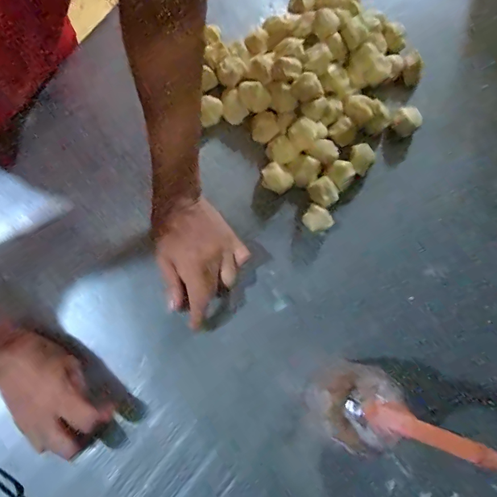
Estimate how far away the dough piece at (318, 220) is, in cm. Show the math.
Edges: (306, 210), (330, 228)
True size ≈ 3.8 cm
Size in pixels = √((330 − 306)² + (228 − 210)²) = 30 px
Focal length ≈ 380 px
Depth = focal length × true size ÷ size in pixels = 380 × 3.8 ÷ 30 = 48.1 cm
